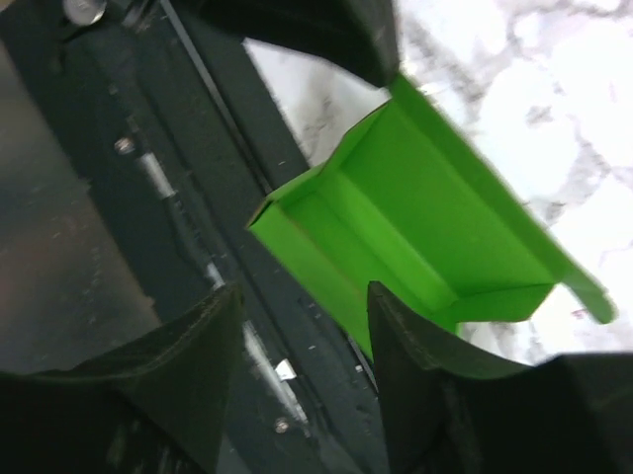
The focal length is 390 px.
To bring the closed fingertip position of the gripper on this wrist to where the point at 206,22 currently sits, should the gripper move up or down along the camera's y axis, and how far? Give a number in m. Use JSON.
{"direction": "up", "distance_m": 0.096}

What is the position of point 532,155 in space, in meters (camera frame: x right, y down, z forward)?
(0.135, -0.053, 0.243)

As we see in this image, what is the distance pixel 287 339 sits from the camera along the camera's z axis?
0.943 ft

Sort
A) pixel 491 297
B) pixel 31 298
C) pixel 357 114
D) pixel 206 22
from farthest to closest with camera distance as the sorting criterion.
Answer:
pixel 31 298 > pixel 357 114 > pixel 491 297 > pixel 206 22

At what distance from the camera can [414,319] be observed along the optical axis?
4.03 inches

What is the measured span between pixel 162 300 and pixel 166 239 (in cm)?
4.8

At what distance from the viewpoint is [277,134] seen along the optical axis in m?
0.27

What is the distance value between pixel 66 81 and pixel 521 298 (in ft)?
1.12

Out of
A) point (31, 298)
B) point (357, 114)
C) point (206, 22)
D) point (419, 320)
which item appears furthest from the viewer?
point (31, 298)

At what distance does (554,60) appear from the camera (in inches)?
9.21

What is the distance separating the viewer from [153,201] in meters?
0.29

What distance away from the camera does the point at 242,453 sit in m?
0.30

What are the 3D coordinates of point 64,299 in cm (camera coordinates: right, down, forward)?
(-20.8, 5.0, 31.4)

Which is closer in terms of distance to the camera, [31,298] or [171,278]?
[171,278]

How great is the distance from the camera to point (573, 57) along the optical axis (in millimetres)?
232

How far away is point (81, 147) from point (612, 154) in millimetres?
366

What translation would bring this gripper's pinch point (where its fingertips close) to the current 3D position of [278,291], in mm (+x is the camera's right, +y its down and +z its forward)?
(-24, 19, 135)

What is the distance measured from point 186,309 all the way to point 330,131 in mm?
170

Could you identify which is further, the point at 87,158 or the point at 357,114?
the point at 87,158

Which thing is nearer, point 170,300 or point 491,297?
point 491,297

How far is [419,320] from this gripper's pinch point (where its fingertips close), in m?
0.06

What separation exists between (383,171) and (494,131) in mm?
80

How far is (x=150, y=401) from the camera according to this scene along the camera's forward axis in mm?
64

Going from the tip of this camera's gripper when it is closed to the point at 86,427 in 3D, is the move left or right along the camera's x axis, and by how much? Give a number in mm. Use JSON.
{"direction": "left", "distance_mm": 26}

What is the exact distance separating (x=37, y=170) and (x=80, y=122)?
0.06 meters

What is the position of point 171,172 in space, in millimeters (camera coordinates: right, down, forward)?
(-109, -49, 285)

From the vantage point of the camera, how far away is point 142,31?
276 mm
